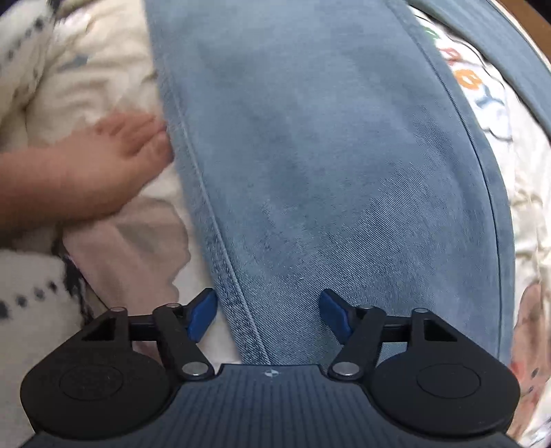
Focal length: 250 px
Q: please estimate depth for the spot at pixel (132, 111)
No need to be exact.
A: Around 18 centimeters.
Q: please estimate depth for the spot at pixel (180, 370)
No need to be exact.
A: Around 5 centimeters.
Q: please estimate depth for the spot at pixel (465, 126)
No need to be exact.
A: Around 15 centimeters.
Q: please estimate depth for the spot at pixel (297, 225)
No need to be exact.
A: Around 16 centimeters.
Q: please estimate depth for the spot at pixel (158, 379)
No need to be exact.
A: Around 5 centimeters.
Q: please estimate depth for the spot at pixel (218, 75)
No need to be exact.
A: Around 17 centimeters.
